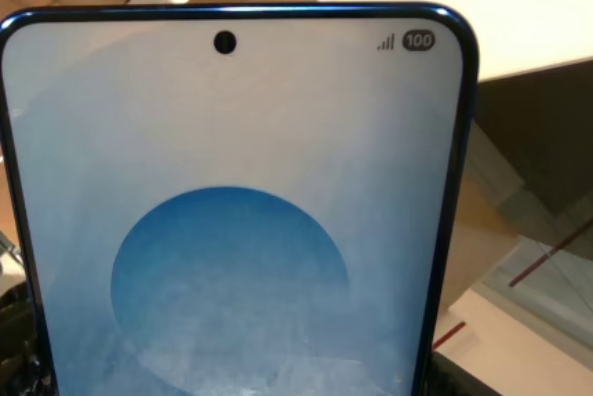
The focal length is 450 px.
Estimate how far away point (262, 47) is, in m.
0.069
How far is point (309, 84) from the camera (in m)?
0.071
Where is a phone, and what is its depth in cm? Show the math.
Location: (236, 137)
Endpoints: (21, 236), (450, 232)
Size in pixels = √((450 − 21)² + (236 − 232)²) = 429 px
Real size ≈ 7.7 cm
Distance = focal length × real size / size in pixels = 450 × 7.7 / 429 = 8.1 cm
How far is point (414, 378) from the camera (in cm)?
8.9
